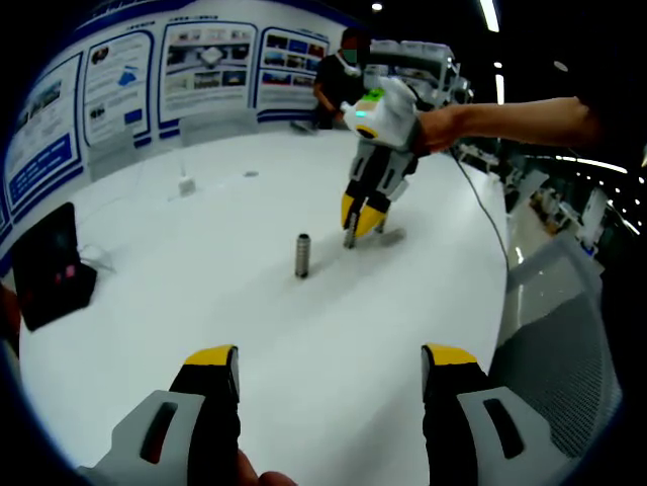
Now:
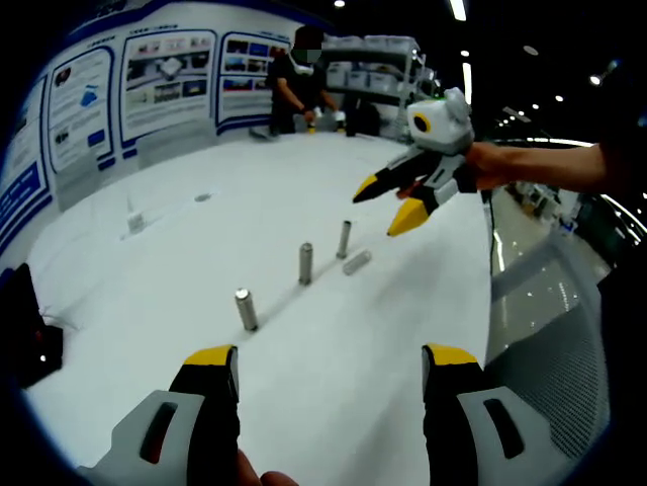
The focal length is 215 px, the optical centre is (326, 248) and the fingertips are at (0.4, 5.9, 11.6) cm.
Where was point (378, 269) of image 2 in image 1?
[392, 259]
